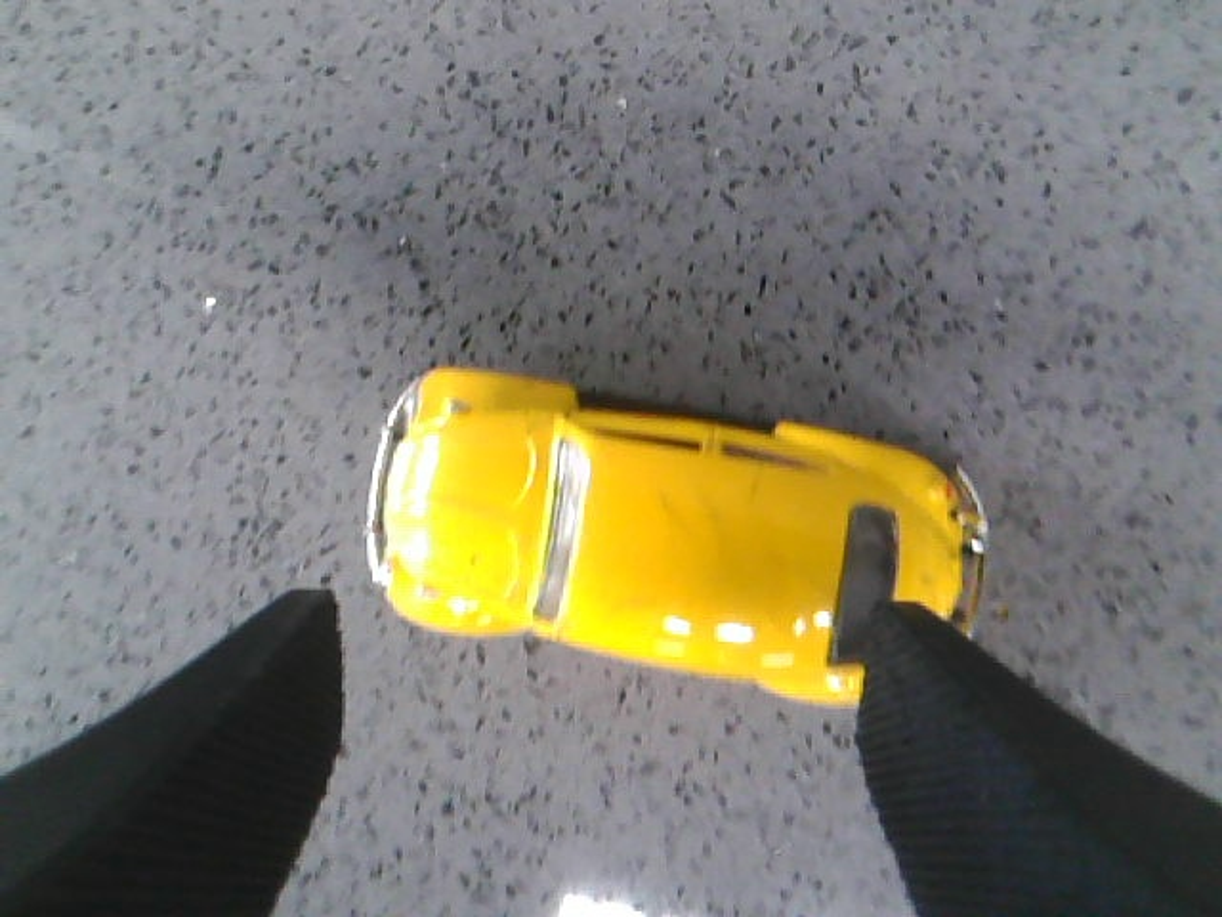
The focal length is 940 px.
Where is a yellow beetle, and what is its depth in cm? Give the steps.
Location: (676, 543)
Edges: (651, 663), (698, 419)
Size in pixels = √((698 - 651)² + (663 - 419)²) = 248 px
Real size ≈ 4.1 cm
Depth = focal length · real size / size in pixels = 940 · 4.1 / 248 = 15.5 cm
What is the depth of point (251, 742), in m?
0.087
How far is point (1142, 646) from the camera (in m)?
0.178
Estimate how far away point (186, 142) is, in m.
0.199
